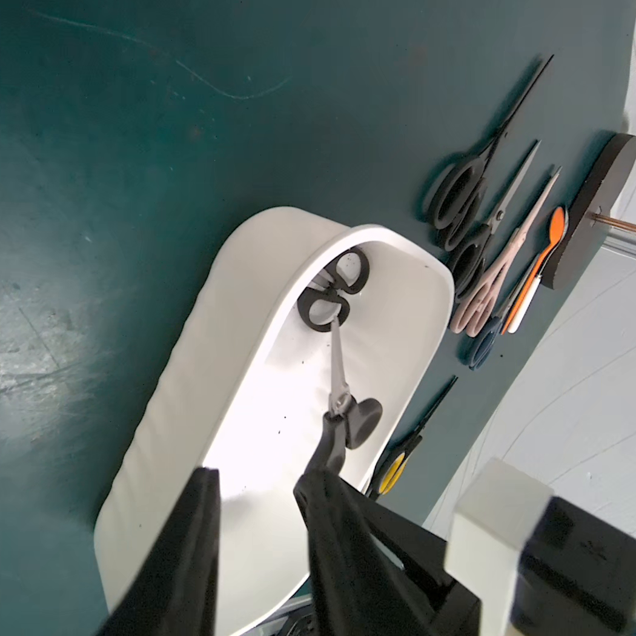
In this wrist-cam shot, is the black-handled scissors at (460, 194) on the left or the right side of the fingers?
right
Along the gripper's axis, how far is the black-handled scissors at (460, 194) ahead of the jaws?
25.1 cm more.
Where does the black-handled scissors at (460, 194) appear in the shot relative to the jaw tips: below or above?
The black-handled scissors at (460, 194) appears above the jaw tips in the shot.
